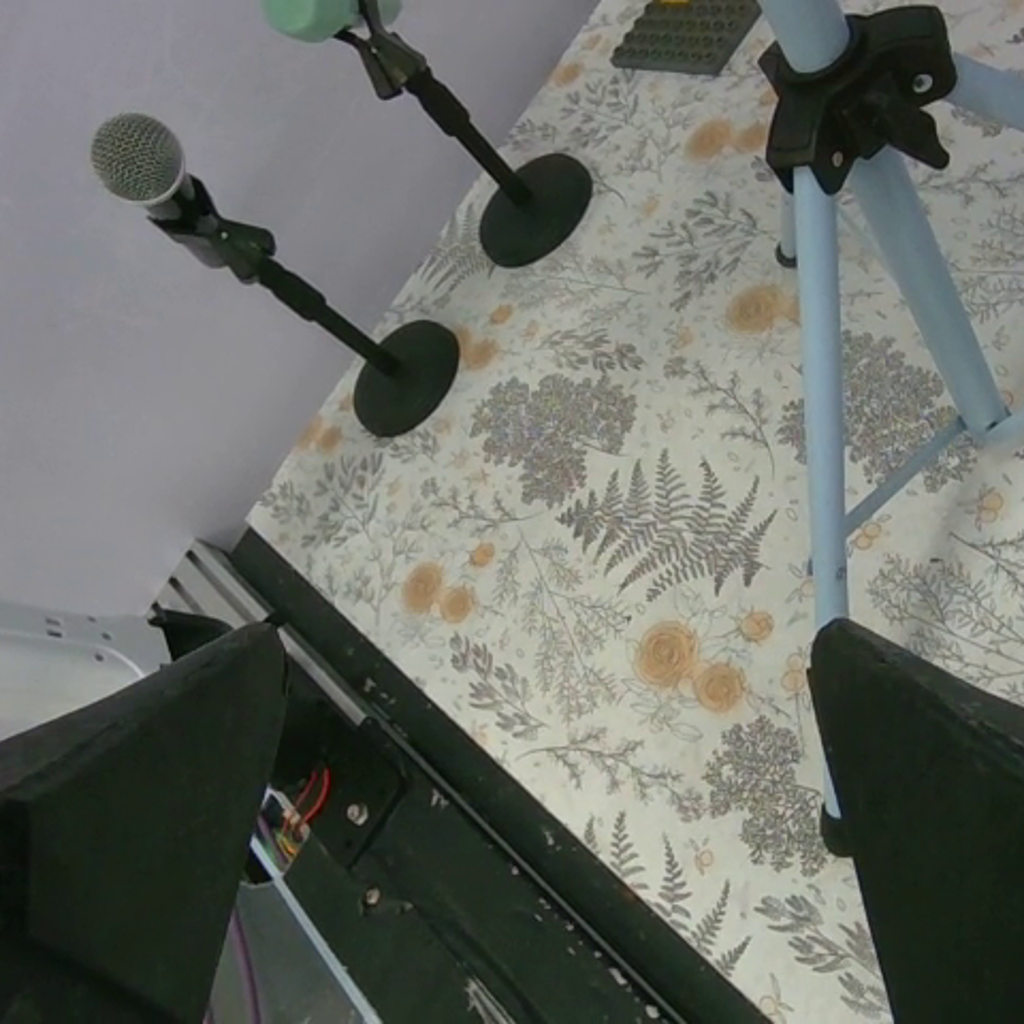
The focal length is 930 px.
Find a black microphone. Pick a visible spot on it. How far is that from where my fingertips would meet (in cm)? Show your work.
Where the fingertips would meet: pixel (547, 636), depth ≈ 14.9 cm
Black microphone: pixel (402, 382), depth ≈ 78.6 cm
Forward = object depth - fingertip depth = 78.6 - 14.9 = 63.7 cm
Right of the fingertips ≈ -12.7 cm
Down from the fingertips ≈ -13.7 cm
Distance = sqrt(forward^2 + right^2 + down^2) = sqrt(63.7^2 + (-12.7)^2 + (-13.7)^2) = 66.4 cm
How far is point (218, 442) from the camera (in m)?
0.86
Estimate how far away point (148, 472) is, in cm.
82.8
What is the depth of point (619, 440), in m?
0.63
